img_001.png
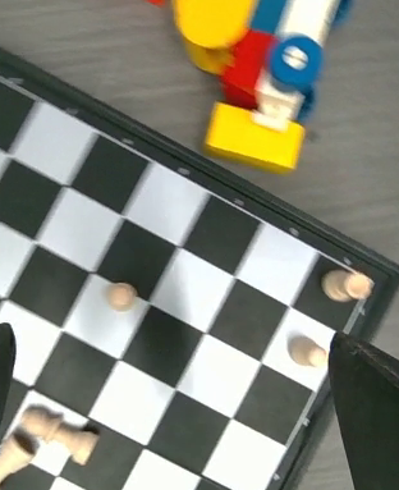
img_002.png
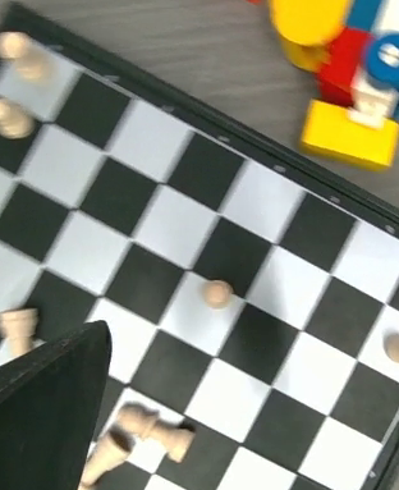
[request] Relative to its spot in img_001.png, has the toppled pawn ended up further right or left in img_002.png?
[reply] Right
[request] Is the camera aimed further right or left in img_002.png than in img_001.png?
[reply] Left
